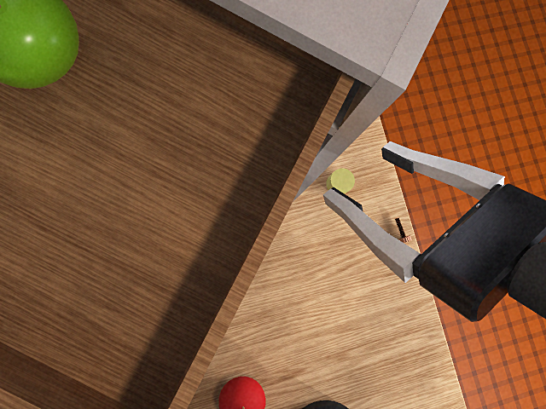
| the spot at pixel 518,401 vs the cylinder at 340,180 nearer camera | the cylinder at 340,180 |
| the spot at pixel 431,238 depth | 1501 mm |
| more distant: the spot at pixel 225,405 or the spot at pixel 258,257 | the spot at pixel 225,405 |
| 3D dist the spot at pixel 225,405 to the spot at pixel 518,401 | 1259 mm |
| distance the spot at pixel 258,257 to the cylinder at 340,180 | 441 mm |
